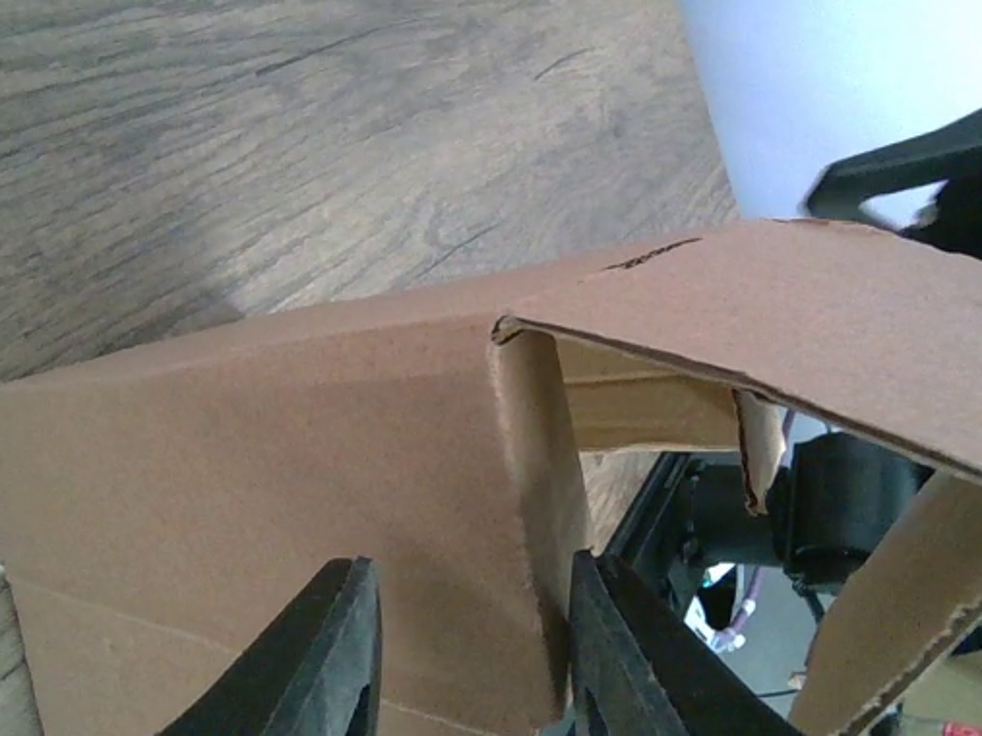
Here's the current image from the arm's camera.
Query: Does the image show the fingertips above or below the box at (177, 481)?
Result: below
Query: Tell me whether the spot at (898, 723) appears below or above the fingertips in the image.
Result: below
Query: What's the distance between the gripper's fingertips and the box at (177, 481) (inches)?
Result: 2.6
